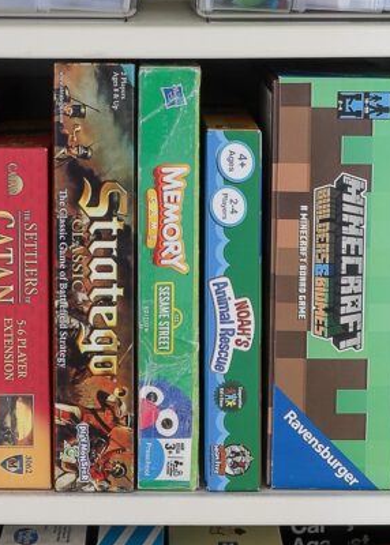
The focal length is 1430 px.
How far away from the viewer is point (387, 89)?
3.52ft

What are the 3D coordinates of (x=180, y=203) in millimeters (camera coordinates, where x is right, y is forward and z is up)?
(-11, 1082, 52)

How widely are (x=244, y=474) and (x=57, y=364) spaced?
0.56 ft

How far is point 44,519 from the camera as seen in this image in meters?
1.11

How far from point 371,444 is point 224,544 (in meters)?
0.16

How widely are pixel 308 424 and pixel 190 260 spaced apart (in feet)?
0.52

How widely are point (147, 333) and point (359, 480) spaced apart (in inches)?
8.0

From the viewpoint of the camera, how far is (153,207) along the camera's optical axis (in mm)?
1082

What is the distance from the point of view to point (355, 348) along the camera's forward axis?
1.10 meters

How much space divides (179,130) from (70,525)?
13.2 inches

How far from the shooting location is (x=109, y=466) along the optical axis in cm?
112

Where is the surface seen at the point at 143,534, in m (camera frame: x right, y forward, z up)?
(-0.04, 1.17, -0.22)

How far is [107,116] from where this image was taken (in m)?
1.07

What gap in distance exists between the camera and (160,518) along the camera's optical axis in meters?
1.11

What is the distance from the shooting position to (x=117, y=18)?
3.59 feet

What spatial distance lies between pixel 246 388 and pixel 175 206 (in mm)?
154

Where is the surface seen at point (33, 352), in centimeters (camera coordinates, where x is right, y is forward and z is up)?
(-13, 111, -6)

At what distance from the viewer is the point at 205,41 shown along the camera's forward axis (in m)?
1.06
